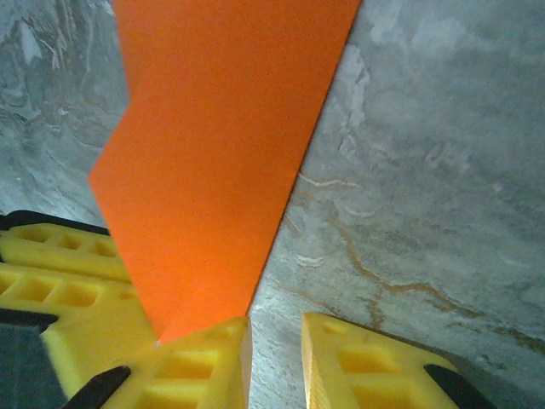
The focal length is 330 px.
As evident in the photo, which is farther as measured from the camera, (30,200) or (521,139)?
(30,200)

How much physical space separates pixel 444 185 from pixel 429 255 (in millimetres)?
15

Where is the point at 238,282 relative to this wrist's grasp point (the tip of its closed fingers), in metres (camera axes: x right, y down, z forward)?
(-0.012, -0.011, 0.013)

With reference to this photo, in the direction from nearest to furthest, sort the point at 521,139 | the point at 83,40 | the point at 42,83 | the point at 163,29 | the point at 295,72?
the point at 521,139, the point at 295,72, the point at 163,29, the point at 83,40, the point at 42,83

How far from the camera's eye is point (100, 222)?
0.541 feet

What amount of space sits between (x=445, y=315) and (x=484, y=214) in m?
0.024

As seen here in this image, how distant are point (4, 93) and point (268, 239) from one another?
0.677ft

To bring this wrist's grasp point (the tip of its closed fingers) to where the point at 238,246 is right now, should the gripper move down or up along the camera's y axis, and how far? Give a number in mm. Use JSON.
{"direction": "up", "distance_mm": 23}

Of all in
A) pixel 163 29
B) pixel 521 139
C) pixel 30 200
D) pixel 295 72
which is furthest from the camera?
pixel 30 200

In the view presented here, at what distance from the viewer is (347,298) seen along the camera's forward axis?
0.084m

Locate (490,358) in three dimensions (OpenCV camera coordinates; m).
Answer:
(0.044, 0.031, 0.066)

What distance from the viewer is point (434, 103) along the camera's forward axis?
60mm

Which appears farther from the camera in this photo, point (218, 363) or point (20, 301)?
point (20, 301)

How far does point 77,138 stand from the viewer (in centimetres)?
15.5

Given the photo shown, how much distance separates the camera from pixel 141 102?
113mm

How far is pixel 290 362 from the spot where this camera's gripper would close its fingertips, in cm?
1.9

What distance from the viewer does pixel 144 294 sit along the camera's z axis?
0.115 meters

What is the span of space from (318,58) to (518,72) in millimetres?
36

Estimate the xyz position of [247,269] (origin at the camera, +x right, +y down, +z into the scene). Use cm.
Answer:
(-0.8, 2.0, 10.3)

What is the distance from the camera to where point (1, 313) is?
0.088 meters

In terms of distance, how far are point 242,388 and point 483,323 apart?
0.052 m

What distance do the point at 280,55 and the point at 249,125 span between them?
0.019 metres

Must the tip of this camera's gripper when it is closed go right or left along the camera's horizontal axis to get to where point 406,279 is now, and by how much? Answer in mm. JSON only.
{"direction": "right", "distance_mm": 28}

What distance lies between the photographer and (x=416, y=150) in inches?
2.53

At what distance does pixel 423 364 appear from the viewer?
6.3 centimetres

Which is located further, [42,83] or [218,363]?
[42,83]

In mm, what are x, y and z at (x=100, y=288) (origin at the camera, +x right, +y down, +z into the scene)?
(-57, 27, 109)
